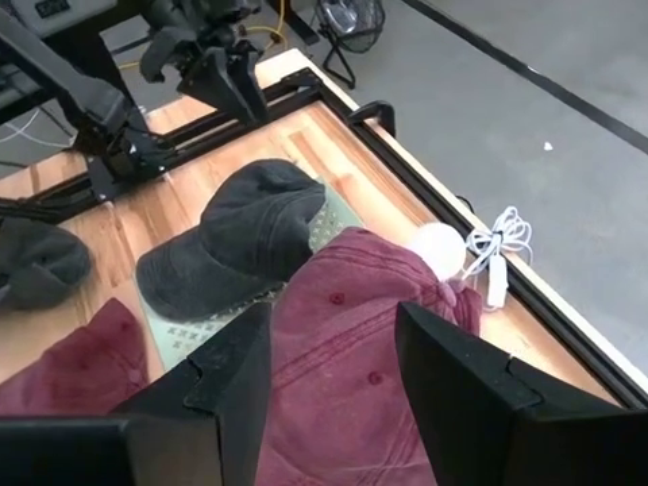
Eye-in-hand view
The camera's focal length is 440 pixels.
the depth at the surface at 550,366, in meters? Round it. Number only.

0.48

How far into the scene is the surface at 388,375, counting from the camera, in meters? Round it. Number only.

0.26

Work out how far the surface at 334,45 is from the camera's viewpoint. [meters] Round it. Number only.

2.13

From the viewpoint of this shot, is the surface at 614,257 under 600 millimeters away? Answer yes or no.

no

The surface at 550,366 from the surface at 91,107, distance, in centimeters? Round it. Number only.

67

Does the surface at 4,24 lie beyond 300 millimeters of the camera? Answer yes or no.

yes

